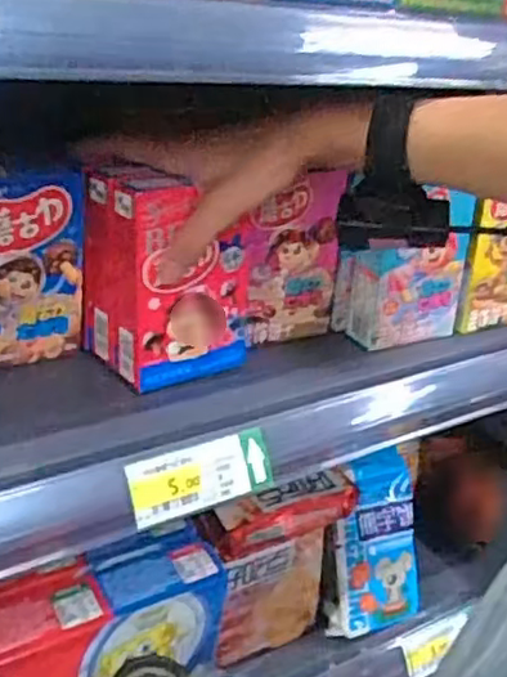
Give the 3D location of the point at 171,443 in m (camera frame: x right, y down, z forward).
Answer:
(-0.050, 0.062, 0.495)

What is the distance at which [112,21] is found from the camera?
0.338m

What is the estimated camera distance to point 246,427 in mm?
522

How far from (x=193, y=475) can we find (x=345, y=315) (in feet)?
0.699

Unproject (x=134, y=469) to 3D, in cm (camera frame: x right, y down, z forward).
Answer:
(-7.0, 7.5, 47.6)

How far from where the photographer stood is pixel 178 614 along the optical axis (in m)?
0.567

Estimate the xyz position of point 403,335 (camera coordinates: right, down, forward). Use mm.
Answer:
(121, -5, 634)

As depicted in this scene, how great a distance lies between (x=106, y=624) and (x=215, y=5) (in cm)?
38.7

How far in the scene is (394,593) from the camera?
75.0 cm

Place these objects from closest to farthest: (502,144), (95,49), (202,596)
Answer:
1. (95,49)
2. (502,144)
3. (202,596)

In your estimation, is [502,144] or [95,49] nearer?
[95,49]

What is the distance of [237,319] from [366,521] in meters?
0.274

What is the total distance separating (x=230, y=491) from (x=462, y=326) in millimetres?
271

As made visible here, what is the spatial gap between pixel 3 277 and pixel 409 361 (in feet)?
1.006

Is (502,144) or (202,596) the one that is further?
(202,596)

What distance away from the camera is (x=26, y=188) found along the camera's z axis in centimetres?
50.1

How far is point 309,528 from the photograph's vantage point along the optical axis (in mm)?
684

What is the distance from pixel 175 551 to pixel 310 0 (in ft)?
1.283

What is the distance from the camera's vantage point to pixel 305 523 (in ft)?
2.207

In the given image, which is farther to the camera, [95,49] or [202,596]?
[202,596]

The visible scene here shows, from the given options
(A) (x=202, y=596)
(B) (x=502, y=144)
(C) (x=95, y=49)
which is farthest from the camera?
(A) (x=202, y=596)

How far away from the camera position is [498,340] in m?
0.657

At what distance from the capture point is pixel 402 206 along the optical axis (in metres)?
0.473
